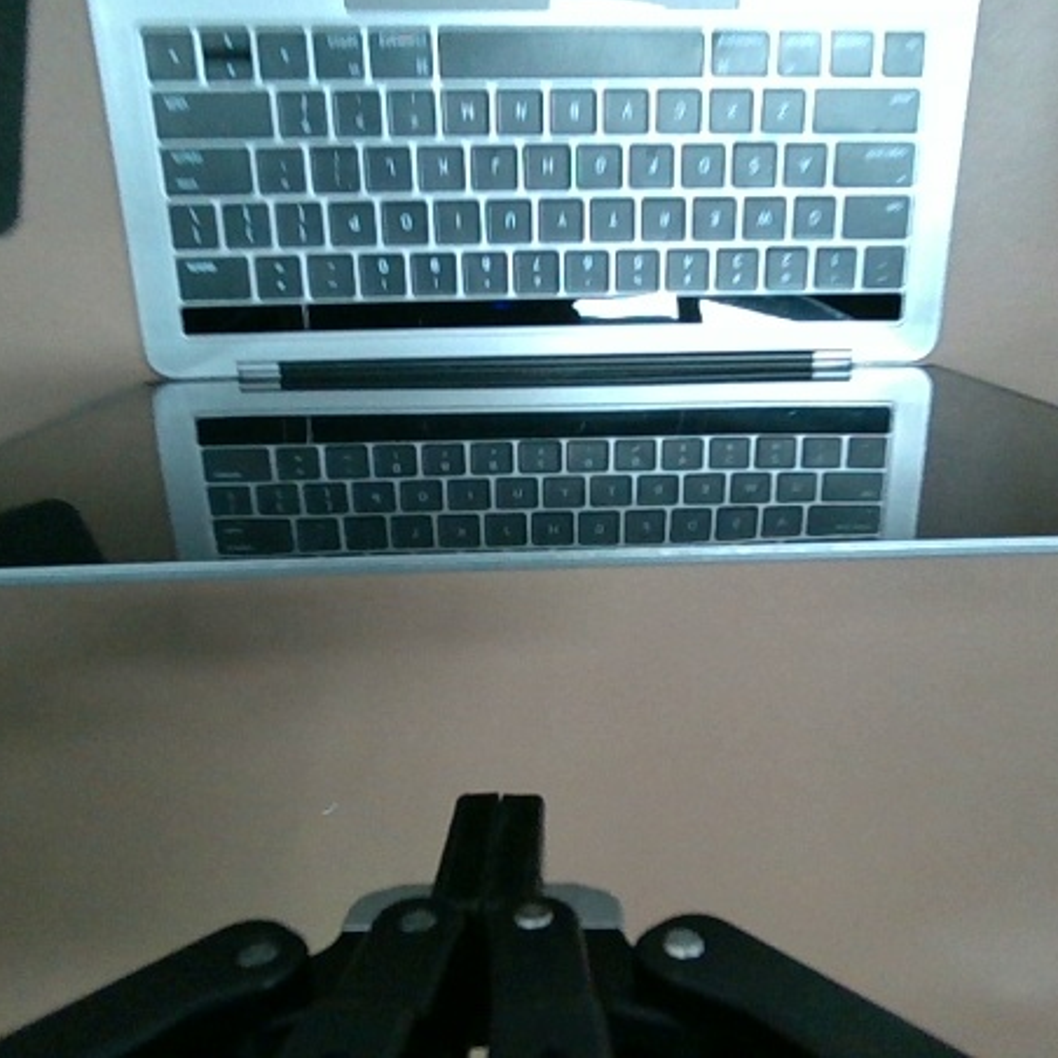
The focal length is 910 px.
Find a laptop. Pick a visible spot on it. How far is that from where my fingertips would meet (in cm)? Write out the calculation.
Where the fingertips would meet: at (500, 849), depth ~ 16.4 cm
Laptop: at (541, 244), depth ~ 33.3 cm
Forward = object depth - fingertip depth = 33.3 - 16.4 = 16.9 cm
Right of the fingertips ~ 0.5 cm
Down from the fingertips ~ -15.8 cm
Total distance = sqrt(forward**2 + right**2 + down**2) = sqrt(16.9**2 + 0.5**2 + (-15.8)**2) = 23.1 cm
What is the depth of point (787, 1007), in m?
0.10
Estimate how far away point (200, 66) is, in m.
0.31
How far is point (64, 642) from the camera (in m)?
0.38
